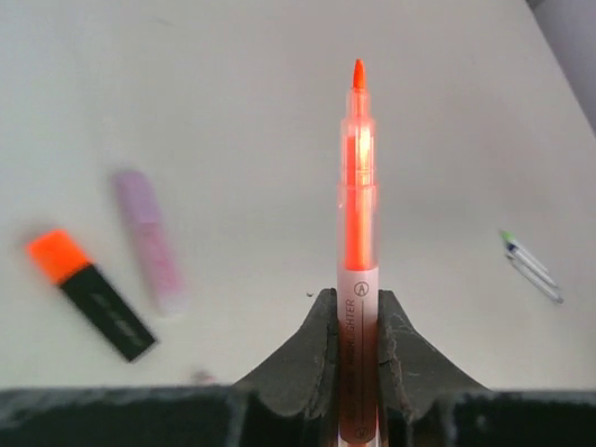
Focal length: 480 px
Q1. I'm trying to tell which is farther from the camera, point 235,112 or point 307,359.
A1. When point 235,112 and point 307,359 are compared by camera distance, the farther is point 235,112.

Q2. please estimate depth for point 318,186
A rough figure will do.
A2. Point 318,186 sits 48 centimeters from the camera.

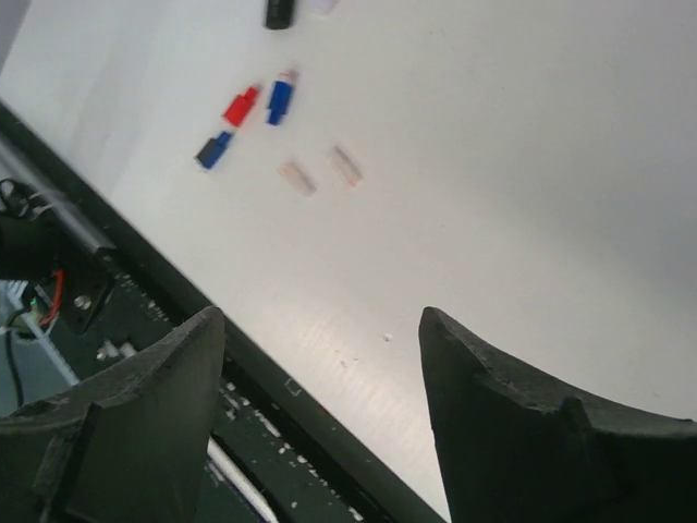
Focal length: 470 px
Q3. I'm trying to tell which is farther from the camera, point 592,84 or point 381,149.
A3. When point 592,84 and point 381,149 are compared by camera distance, the farther is point 381,149.

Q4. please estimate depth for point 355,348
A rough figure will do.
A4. Point 355,348 sits 33 centimeters from the camera.

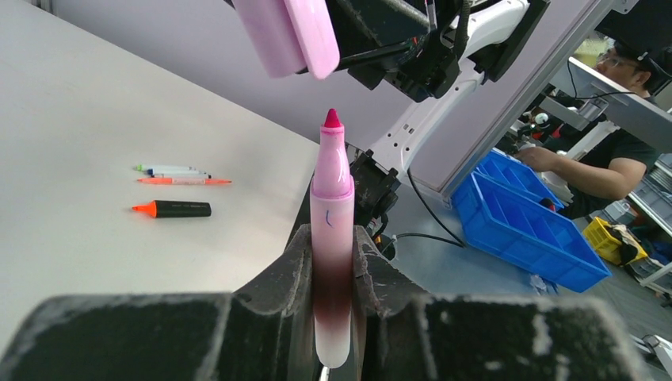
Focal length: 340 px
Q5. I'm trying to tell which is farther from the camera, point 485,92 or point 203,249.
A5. When point 485,92 and point 203,249 are compared by camera distance, the farther is point 485,92.

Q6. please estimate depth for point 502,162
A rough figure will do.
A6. Point 502,162 sits 109 centimeters from the camera.

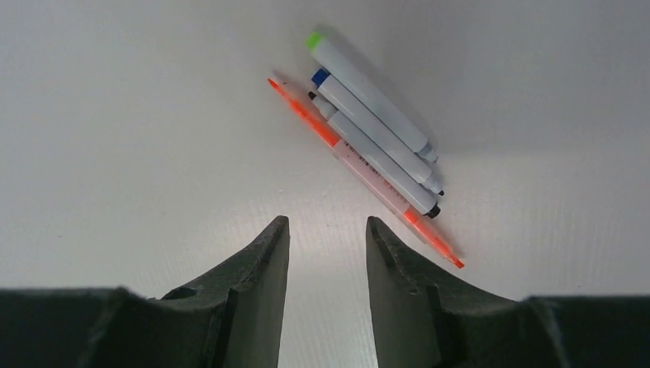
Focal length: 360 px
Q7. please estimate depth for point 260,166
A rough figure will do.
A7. Point 260,166 sits 20 centimeters from the camera.

